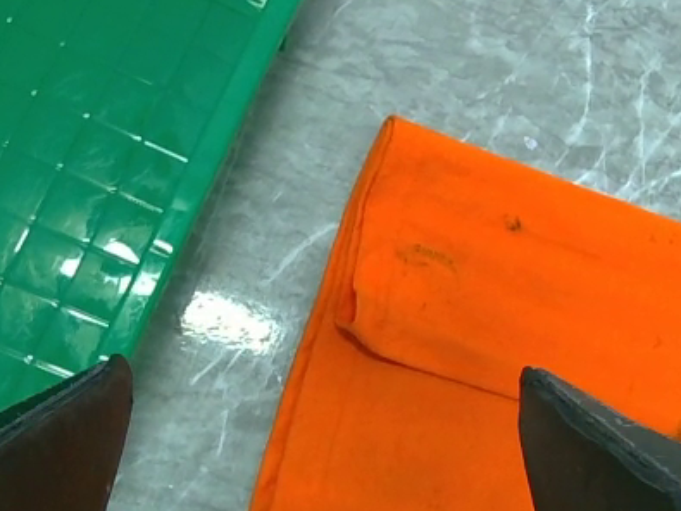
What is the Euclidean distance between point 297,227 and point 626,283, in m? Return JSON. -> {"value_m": 0.171}
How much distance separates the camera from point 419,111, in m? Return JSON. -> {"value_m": 0.351}
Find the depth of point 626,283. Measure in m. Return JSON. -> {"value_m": 0.344}
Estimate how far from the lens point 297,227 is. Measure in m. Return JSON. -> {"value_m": 0.326}
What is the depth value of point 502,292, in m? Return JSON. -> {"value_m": 0.332}
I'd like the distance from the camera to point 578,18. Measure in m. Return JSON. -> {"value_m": 0.380}
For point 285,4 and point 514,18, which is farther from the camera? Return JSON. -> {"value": "point 514,18"}
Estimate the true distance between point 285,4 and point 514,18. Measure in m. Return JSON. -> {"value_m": 0.151}
